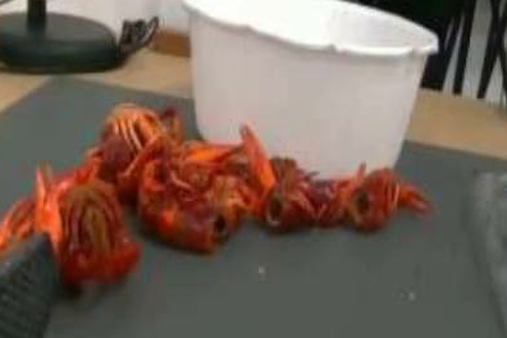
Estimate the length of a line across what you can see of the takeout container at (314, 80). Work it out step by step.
Physical size ≈ 18.3 cm
Opposite edges: (190, 42), (410, 111)
Size in the image = sqrt((410 - 190)^2 + (111 - 42)^2) = 231 px
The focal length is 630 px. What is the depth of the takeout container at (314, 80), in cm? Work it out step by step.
Distance from the camera = focal length * physical size / size in the image = 630 * 18.3 / 231 = 49.9 cm
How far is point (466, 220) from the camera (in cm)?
48.9
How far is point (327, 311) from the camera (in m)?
0.351
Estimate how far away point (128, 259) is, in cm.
33.2
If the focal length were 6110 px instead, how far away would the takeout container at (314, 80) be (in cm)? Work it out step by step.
Distance from the camera = focal length * physical size / size in the image = 6110 * 18.3 / 231 = 484.0 cm
